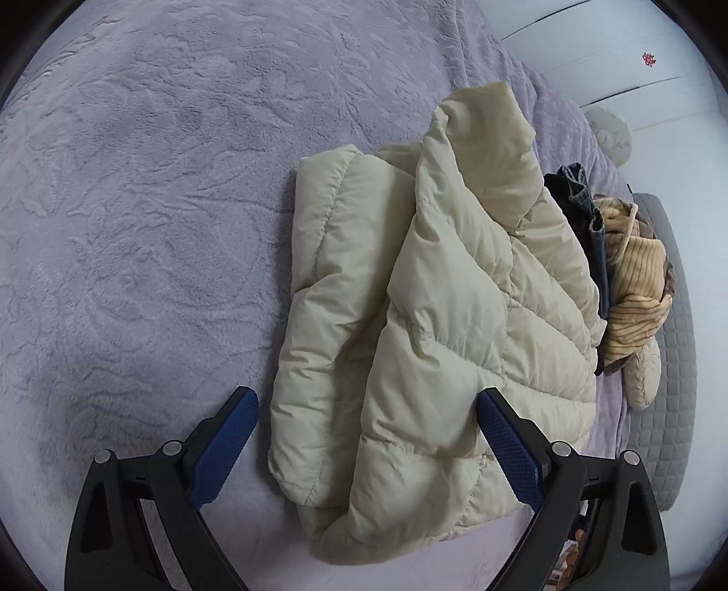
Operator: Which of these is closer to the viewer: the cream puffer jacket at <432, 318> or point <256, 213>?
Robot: the cream puffer jacket at <432, 318>
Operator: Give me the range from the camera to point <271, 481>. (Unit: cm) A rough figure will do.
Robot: 10 cm
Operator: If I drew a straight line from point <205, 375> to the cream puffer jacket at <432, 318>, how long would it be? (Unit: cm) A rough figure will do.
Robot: 9 cm
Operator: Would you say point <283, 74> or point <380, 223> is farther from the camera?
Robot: point <283, 74>
